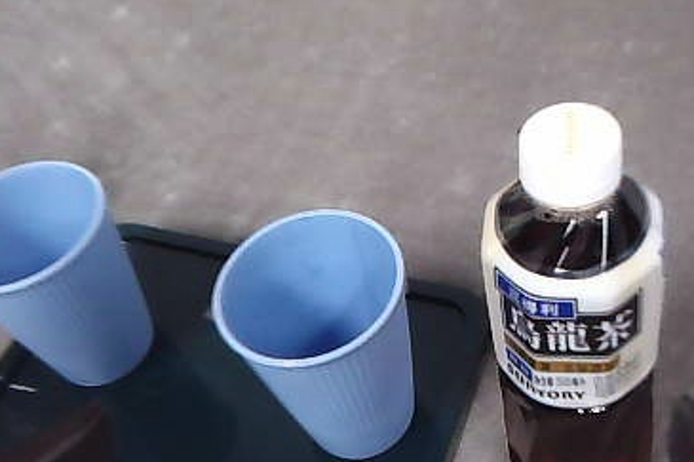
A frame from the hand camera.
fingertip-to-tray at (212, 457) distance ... 33.5 centimetres
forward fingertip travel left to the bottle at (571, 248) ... 14.2 centimetres
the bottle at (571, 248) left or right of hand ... right
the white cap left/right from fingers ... right: 5.3 centimetres
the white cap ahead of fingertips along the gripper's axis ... 13.9 centimetres
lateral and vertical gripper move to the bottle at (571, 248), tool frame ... right: 5.6 centimetres and down: 3.2 centimetres
